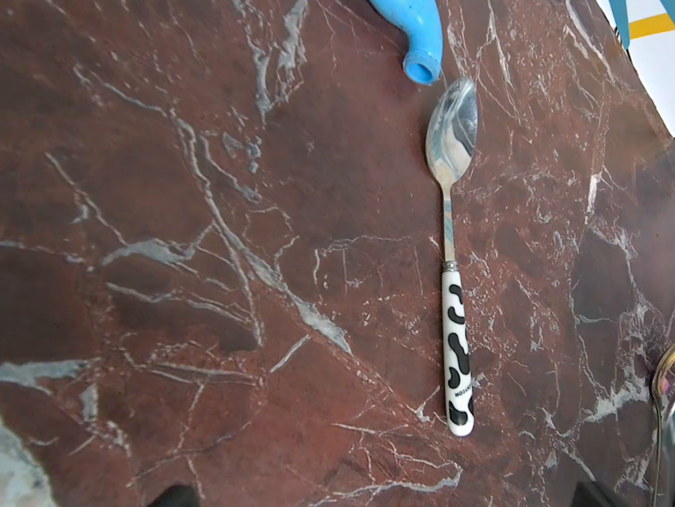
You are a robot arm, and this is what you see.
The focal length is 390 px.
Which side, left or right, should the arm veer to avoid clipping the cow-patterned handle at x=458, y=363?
left
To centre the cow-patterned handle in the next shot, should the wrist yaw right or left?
right
